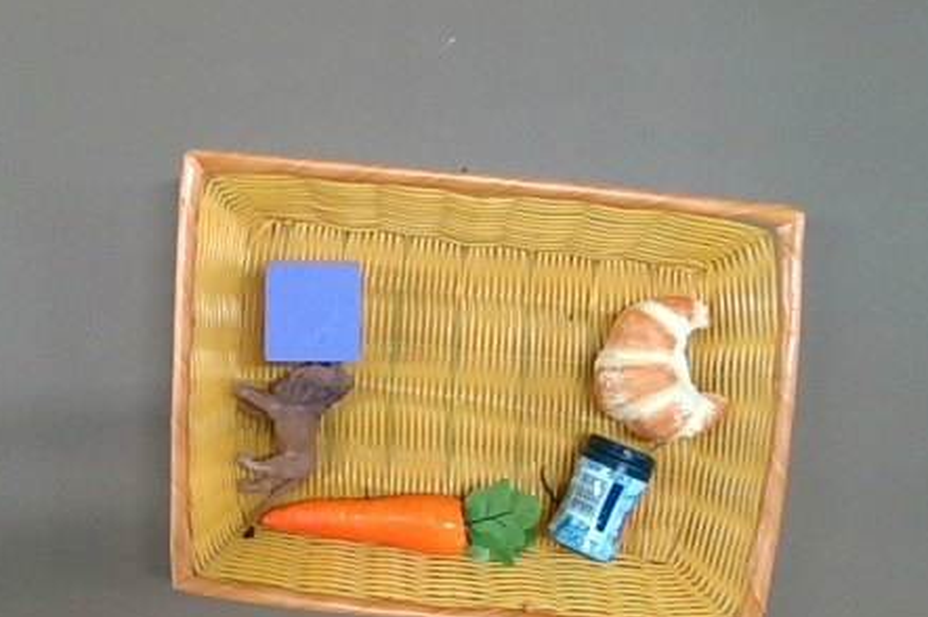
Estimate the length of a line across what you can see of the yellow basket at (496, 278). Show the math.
Actual span: about 39.5 cm
Opposite edges: (176, 373), (791, 425)
Span in the image = sqrt((791 - 176)^2 + (425 - 373)^2) = 617 px
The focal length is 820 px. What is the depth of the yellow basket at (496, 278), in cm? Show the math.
Distance from the camera = focal length * actual span / span in the image = 820 * 39.5 / 617 = 52.5 cm
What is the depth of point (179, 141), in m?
0.567
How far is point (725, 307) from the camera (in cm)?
55.0
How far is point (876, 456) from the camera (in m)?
0.581
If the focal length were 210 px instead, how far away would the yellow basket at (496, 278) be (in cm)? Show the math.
Distance from the camera = focal length * actual span / span in the image = 210 * 39.5 / 617 = 13.4 cm
